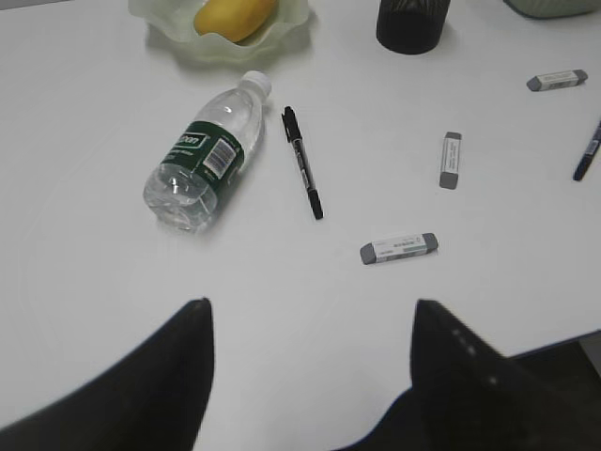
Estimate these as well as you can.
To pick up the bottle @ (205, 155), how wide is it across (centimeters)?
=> 6.3 cm
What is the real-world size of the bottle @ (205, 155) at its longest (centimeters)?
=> 17.6 cm
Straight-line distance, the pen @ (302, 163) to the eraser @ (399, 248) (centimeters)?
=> 12.3 cm
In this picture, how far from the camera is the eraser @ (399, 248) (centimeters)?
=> 38.6 cm
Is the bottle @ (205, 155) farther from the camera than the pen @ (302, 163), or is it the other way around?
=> The pen
